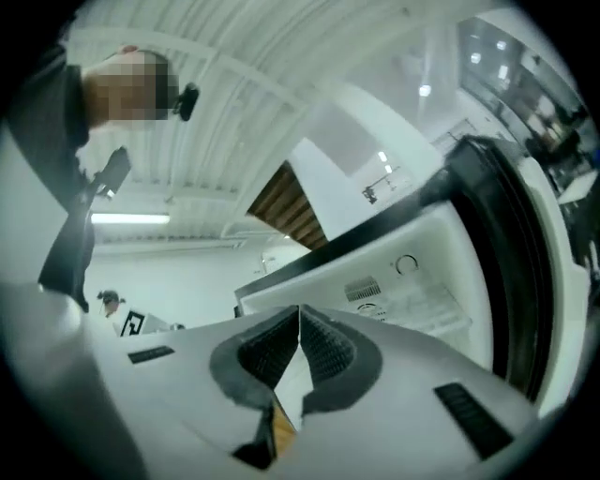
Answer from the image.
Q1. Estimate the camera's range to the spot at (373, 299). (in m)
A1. Around 0.310 m

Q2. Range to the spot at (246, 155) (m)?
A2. Around 1.689 m

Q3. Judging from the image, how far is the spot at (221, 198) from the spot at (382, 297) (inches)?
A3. Around 92.5 in

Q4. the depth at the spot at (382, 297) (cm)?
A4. Around 29.8 cm

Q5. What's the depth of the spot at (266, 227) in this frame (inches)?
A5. Around 137.5 in

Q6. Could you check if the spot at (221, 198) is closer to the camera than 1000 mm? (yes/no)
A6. No

